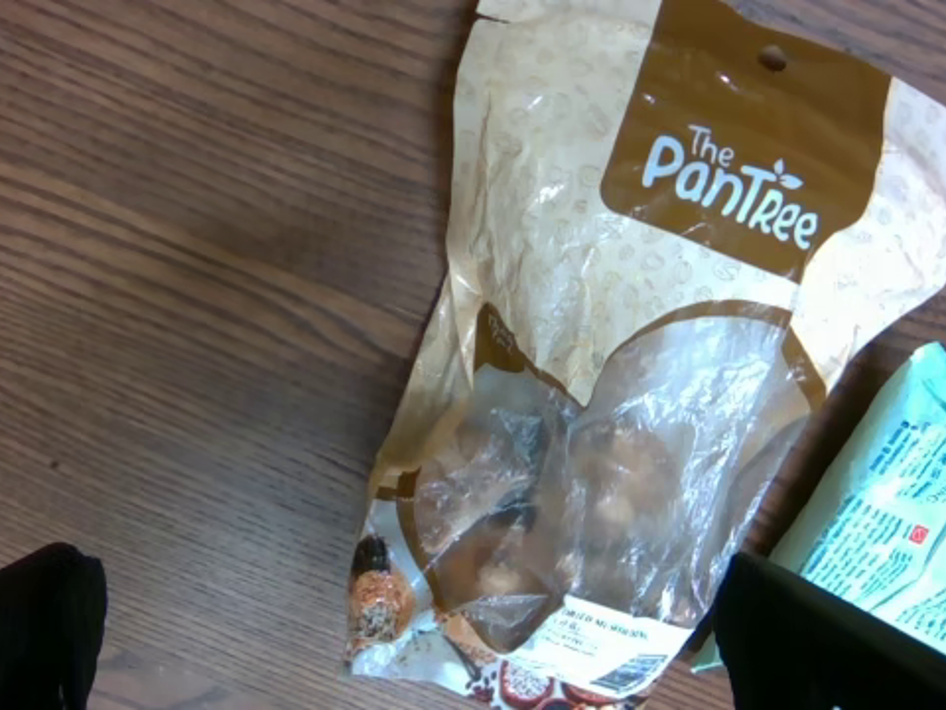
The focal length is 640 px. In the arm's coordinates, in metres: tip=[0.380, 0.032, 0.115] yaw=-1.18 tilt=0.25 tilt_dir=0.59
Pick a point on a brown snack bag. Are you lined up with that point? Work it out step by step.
Brown snack bag: pixel (718, 186)
Going straight down, the gripper lands at: (413, 389)
Gap right in the picture ≈ 0.076 m
Gap up in the picture ≈ 0.063 m
Picture right, in the arm's axes = (cos(yaw), sin(yaw)) = (cos(-1.18), sin(-1.18)) = (0.381, -0.925)
Picture up, in the arm's axes = (-sin(yaw), cos(yaw)) = (0.925, 0.381)
Move = gap right × picture right + gap up × picture up = 0.076 × (0.381, -0.925) + 0.063 × (0.925, 0.381) = (0.087, -0.046) m
New position = tip + move = (0.380, 0.032) + (0.087, -0.046) = (0.467, -0.014) m
Distance to move = √(0.087² + (-0.046)²) = 0.098 m
Lined up (within 0.02 m)? 0.098 ≥ 0.02, so no
